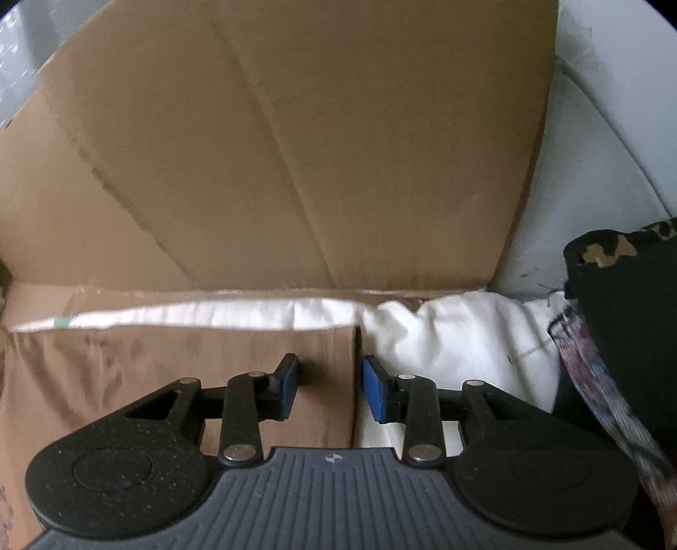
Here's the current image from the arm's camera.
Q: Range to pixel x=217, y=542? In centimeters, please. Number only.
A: 3
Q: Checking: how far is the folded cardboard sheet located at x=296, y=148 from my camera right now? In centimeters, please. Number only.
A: 12
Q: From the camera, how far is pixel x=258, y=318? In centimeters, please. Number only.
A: 20
